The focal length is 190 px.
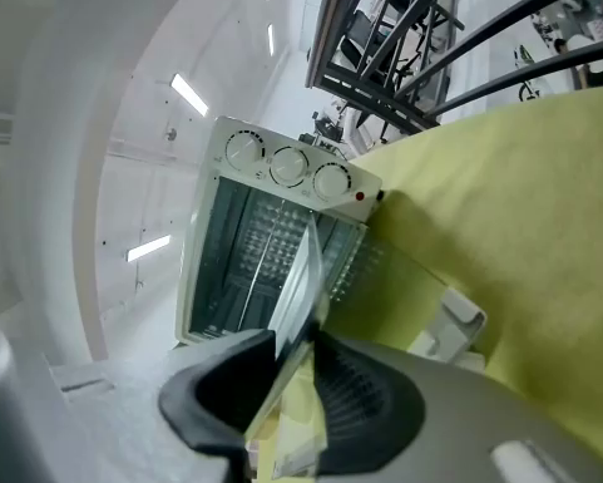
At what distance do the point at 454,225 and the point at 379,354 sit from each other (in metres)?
0.146

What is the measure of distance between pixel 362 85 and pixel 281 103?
4.922m

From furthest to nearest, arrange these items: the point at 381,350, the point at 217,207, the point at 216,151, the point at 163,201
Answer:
1. the point at 163,201
2. the point at 217,207
3. the point at 216,151
4. the point at 381,350

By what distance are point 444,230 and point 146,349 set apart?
12.869ft

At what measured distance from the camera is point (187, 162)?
3.825 meters

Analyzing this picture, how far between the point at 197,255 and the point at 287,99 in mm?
5703

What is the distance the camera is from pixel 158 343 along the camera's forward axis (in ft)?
8.493

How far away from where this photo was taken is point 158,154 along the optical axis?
2.842m

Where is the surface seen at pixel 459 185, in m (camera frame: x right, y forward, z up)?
(0.152, 0.148, 0.054)

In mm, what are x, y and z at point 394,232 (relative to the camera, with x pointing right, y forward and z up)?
(121, 234, 11)

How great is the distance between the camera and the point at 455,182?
0.153 metres

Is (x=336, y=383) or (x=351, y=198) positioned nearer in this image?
(x=336, y=383)

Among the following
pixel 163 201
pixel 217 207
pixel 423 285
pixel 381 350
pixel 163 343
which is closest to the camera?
pixel 381 350

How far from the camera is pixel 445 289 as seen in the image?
0.136 meters

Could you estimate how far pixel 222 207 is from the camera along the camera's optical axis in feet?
1.002

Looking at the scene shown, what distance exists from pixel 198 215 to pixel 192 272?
10.4 centimetres

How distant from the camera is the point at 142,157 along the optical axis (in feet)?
8.110

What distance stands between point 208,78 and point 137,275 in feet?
13.619

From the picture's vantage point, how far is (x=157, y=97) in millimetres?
2181

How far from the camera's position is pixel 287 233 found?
1.704ft

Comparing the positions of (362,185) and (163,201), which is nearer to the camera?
(362,185)

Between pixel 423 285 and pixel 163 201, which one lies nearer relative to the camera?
pixel 423 285

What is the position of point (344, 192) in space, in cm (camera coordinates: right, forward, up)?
(5.8, 24.8, 6.6)
